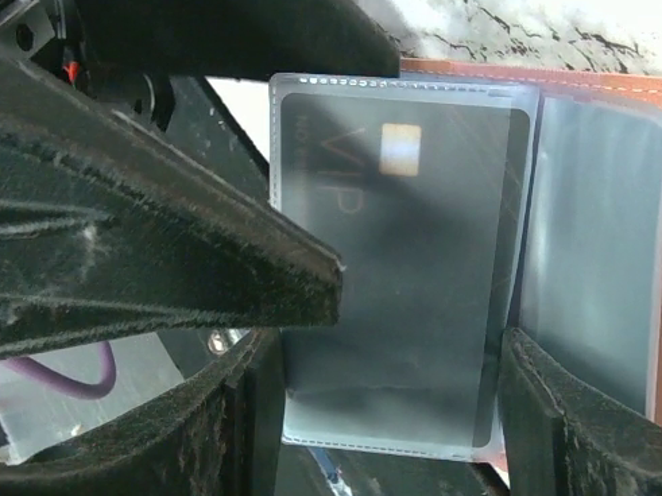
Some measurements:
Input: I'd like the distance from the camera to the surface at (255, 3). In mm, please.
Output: Depth: 132 mm.
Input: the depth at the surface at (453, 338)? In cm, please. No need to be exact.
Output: Estimated at 14 cm.
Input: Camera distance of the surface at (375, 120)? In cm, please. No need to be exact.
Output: Looks like 13 cm.
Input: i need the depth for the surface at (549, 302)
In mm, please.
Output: Somewhere near 126 mm.
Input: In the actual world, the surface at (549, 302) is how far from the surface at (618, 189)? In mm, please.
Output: Straight line: 31 mm.
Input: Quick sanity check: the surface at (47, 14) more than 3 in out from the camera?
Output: yes
